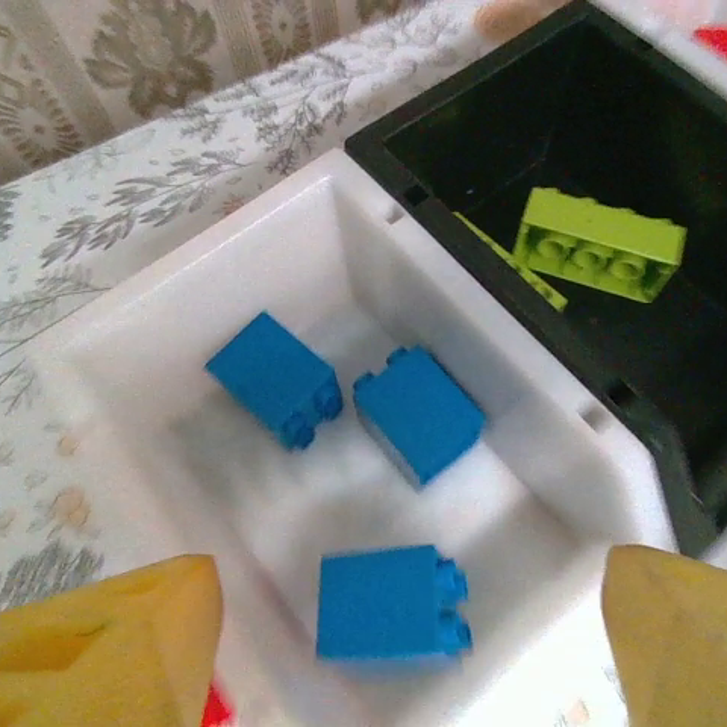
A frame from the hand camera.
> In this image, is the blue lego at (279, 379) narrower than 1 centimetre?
no
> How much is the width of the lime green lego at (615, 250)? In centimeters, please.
3.5 centimetres
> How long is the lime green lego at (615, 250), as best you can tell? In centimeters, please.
6.4 centimetres
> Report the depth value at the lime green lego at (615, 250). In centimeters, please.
24.6 centimetres
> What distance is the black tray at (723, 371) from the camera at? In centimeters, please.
24.8 centimetres
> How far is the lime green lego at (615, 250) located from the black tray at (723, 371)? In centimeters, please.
6.9 centimetres
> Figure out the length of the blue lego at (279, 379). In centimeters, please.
4.5 centimetres
